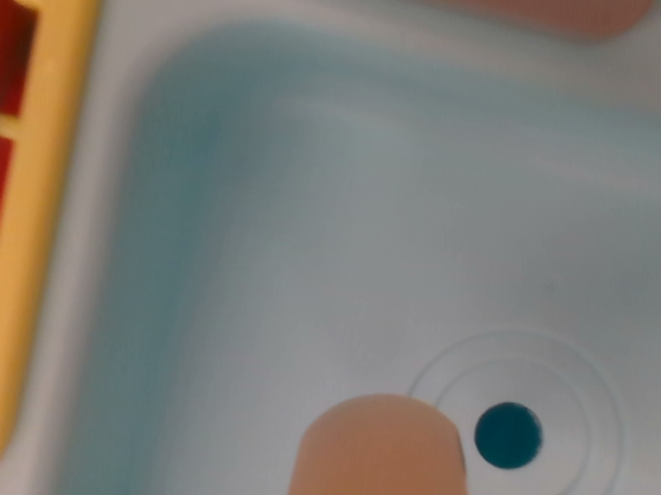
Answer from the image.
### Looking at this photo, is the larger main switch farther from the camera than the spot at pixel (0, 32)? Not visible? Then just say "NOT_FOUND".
NOT_FOUND

### Guess how far the drain is from the lens. (Unit: m)
Not visible? Then just say "NOT_FOUND".
Depth: 0.256 m.

### Say how far the spot at pixel (219, 347) is from the spot at pixel (444, 61). (Unit: m)
Around 0.106 m, point to point.

### Range to the sink seen at (182, 187)? (Unit: m)
Not visible? Then just say "NOT_FOUND".
Estimated at 0.232 m.

